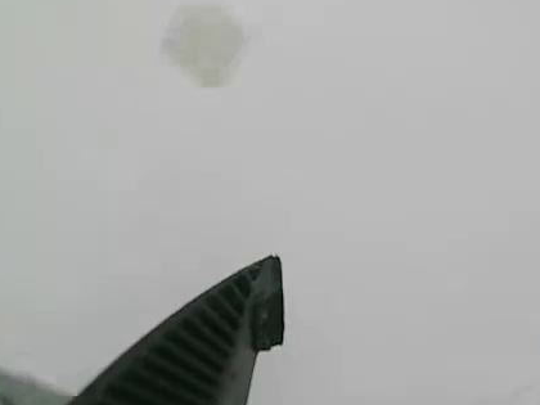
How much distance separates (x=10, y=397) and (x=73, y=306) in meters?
0.089

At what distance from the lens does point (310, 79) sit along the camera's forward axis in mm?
470

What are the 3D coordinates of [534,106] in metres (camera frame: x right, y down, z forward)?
(0.224, -0.082, 0.469)

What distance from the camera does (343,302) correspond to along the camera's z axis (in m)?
0.564

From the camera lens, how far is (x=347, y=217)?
1.730 feet

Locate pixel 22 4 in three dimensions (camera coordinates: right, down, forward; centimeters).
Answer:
(-18.7, -15.1, 45.9)

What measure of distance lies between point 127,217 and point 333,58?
23.3 centimetres

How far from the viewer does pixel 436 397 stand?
0.609 m

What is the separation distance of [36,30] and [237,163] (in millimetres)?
186

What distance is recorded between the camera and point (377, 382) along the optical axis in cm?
60.2

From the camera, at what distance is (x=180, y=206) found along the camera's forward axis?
531 mm

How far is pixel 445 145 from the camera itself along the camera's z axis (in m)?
0.490

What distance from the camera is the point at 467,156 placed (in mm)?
493

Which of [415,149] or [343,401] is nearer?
[415,149]

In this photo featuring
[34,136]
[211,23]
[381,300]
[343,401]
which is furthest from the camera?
[343,401]

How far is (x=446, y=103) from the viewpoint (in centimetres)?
47.2

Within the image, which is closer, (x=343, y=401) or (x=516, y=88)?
(x=516, y=88)

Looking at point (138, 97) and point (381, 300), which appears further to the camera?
point (381, 300)

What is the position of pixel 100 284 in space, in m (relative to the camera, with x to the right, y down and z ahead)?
(-0.156, 0.076, 0.569)

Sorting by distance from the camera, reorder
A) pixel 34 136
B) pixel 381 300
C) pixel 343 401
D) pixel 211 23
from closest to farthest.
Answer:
pixel 211 23 → pixel 34 136 → pixel 381 300 → pixel 343 401

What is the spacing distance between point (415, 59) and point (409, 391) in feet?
1.144

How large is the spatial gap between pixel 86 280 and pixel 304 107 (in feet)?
0.862

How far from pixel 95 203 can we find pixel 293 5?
24.6 cm
